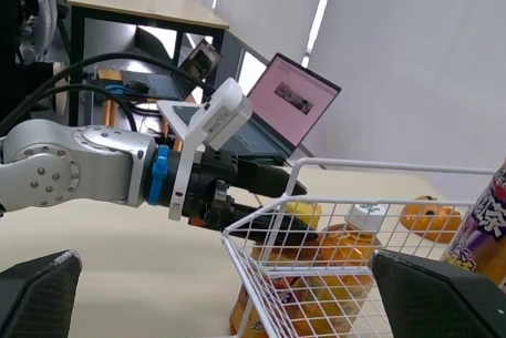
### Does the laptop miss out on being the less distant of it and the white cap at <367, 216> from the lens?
yes

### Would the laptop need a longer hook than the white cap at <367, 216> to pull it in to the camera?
yes

